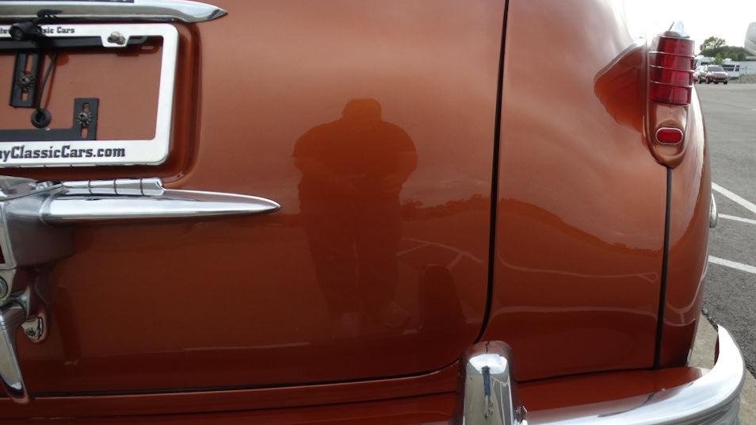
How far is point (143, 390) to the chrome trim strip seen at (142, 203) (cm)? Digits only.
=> 22.6
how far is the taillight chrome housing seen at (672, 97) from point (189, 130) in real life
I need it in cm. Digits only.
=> 56.9
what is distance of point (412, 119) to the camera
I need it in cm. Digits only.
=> 115.0
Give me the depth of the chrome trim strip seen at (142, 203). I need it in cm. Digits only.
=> 109.9
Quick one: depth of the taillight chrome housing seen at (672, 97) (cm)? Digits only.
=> 123.2
